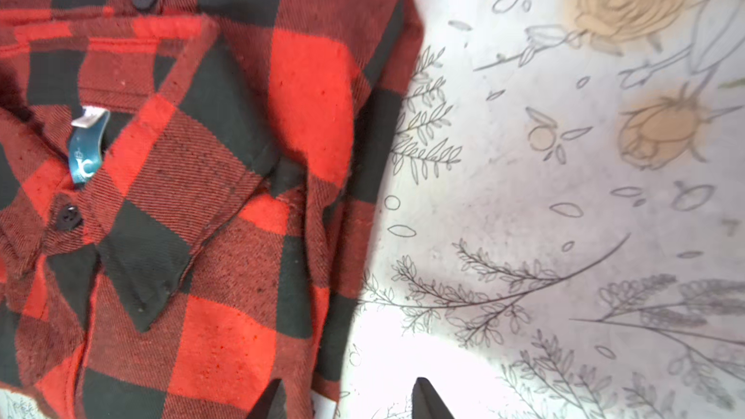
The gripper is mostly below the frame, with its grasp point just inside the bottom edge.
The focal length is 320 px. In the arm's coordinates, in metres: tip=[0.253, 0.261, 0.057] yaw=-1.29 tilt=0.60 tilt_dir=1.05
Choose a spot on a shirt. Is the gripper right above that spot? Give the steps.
Shirt: pixel (155, 289)
Going straight down, the gripper lands at: (392, 339)
Error right in the image ~ -0.086 m
Error up in the image ~ 0.022 m
Image right, in the arm's axes = (cos(yaw), sin(yaw)) = (cos(-1.29), sin(-1.29)) = (0.277, -0.961)
Image up, in the arm's axes = (-sin(yaw), cos(yaw)) = (0.961, 0.277)
Move = error right * image right + error up * image up = -0.086 * (0.277, -0.961) + 0.022 * (0.961, 0.277) = (-0.003, 0.089) m
Goal = tip + move = (0.253, 0.261) + (-0.003, 0.089) = (0.250, 0.350) m
Length of the move = sqrt((-0.003)**2 + 0.089**2) = 0.089 m
Lined up (within 0.02 m)? 0.089 >= 0.02, so no
